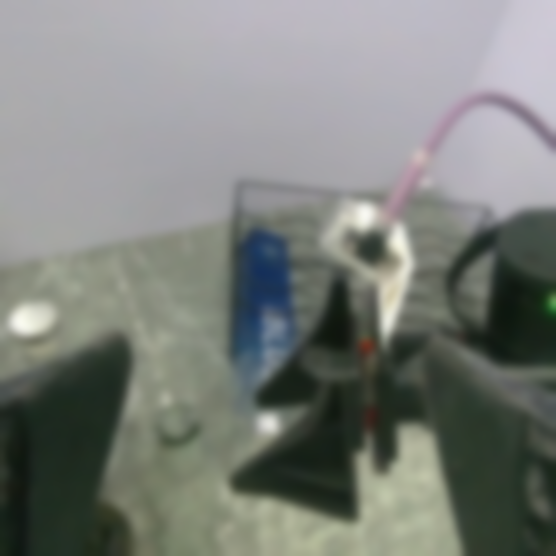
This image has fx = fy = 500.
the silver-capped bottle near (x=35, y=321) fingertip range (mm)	295
